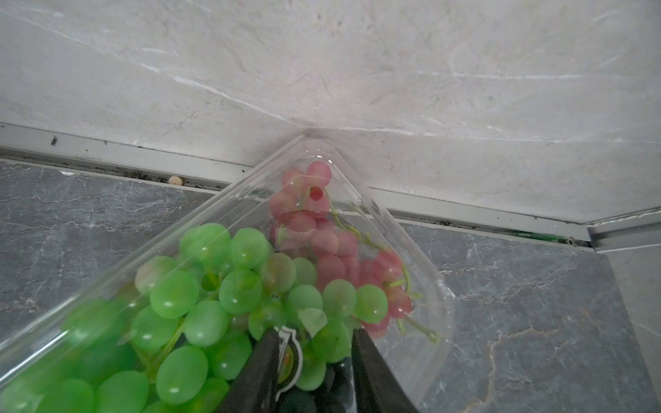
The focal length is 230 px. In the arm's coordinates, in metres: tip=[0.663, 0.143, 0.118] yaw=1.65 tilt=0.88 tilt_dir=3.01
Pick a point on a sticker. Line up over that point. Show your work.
Sticker: at (291, 357)
Spot straight below the gripper: (289, 324)
Error right in the picture ≈ -0.014 m
Error up in the picture ≈ -0.004 m
Picture right, in the arm's axes = (cos(yaw), sin(yaw)) = (cos(1.65), sin(1.65)) = (-0.079, 0.997)
Picture up, in the arm's axes = (-sin(yaw), cos(yaw)) = (-0.997, -0.079)
Move = error right · picture right + error up · picture up = -0.014 · (-0.079, 0.997) + (-0.004) · (-0.997, -0.079) = (0.005, -0.014) m
Target = tip + move = (0.663, 0.143) + (0.005, -0.014) = (0.668, 0.129) m
Distance to move = √(0.005² + (-0.014)²) = 0.015 m
Already lined up (within 0.02 m)? 0.015 < 0.02, so yes
